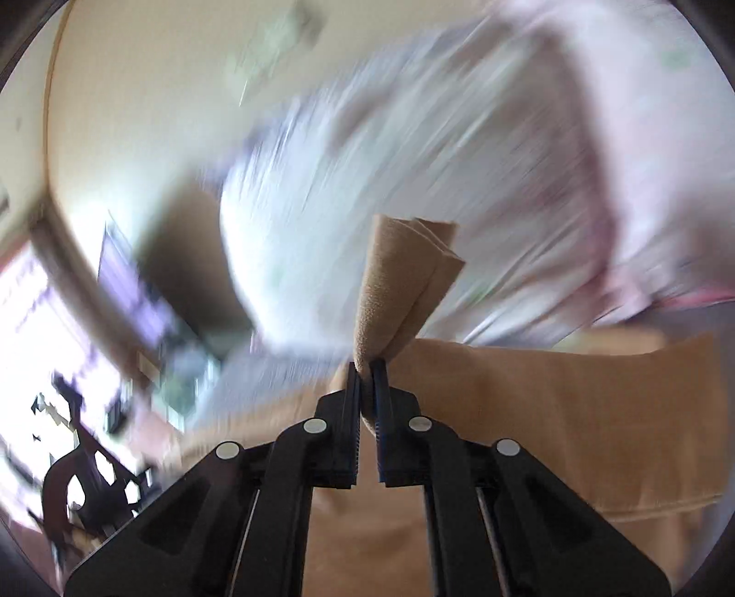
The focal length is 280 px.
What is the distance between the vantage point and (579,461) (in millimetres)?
107

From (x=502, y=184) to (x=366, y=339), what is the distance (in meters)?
0.212

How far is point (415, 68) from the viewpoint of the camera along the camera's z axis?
0.209 metres

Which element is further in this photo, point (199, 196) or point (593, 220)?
point (199, 196)

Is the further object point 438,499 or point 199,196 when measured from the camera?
point 199,196

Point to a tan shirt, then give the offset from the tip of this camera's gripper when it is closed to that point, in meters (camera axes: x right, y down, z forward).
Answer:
(573, 414), offset (0.123, 0.033, -0.004)

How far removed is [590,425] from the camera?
0.117 meters

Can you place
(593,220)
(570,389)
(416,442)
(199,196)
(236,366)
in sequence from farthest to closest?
(199,196) → (236,366) → (593,220) → (570,389) → (416,442)

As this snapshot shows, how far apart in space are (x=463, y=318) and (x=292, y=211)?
0.245 metres

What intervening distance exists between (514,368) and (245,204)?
0.422m

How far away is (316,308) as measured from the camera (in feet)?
1.261

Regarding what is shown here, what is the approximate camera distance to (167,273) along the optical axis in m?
0.813

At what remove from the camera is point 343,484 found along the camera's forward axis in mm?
65

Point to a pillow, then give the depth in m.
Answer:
(414,160), 0.244 m

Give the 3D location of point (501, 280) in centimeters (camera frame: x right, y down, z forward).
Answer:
(14.0, -1.9, 26.9)

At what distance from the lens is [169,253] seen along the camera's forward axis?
752 mm

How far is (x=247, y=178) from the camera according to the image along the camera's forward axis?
15.38 inches

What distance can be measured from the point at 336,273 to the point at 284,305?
0.131 m

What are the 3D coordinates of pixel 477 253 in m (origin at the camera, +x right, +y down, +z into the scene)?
(0.112, -0.045, 0.265)
